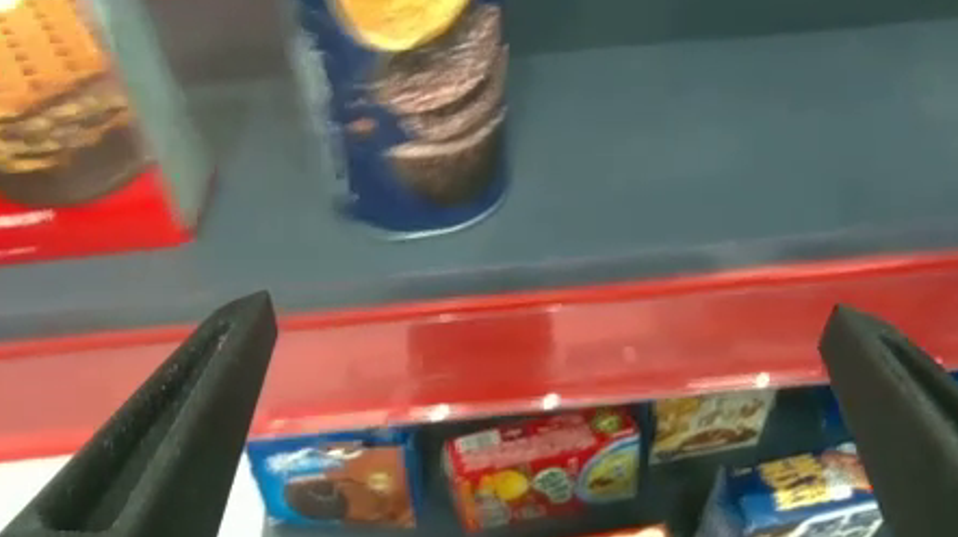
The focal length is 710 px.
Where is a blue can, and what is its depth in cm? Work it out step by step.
Pixel: (417, 74)
Endpoints: (326, 101), (506, 101)
Size in the image = 506 − 326 = 180 px
Real size ≈ 5.2 cm
Distance from the camera = focal length × real size ÷ size in the image = 710 × 5.2 ÷ 180 = 20.5 cm
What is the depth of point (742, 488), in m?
0.436
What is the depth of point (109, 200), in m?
0.215
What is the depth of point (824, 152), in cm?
24.8
